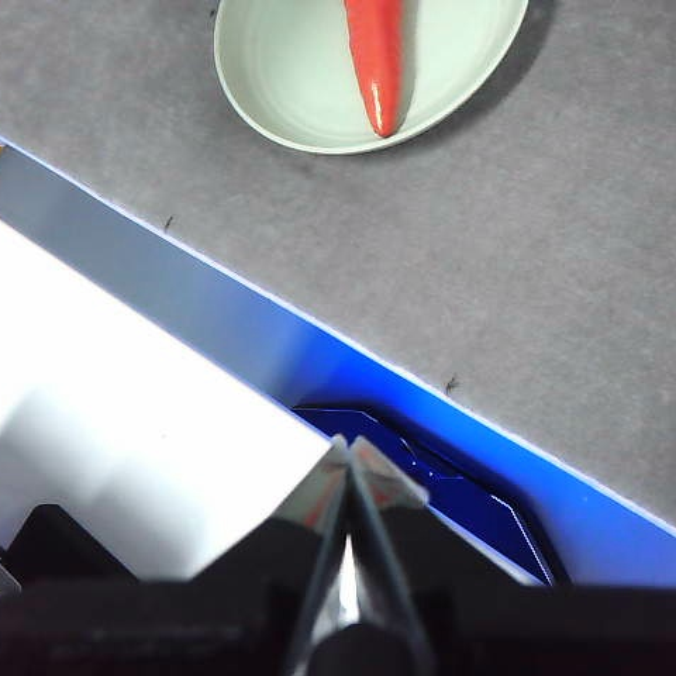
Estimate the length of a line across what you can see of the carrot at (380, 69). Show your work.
Actual size ≈ 2.6 cm
Edges: (355, 69), (400, 69)
Apparent size = 400 − 355 = 45 px
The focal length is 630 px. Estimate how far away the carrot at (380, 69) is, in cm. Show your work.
Distance = focal length × actual size ÷ apparent size = 630 × 2.6 ÷ 45 = 36.4 cm
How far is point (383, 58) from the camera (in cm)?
36.2
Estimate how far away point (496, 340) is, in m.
0.334
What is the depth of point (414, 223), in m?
0.363
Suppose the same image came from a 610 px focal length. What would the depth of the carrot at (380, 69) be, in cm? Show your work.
Distance = focal length × actual size ÷ apparent size = 610 × 2.6 ÷ 45 = 35.2 cm
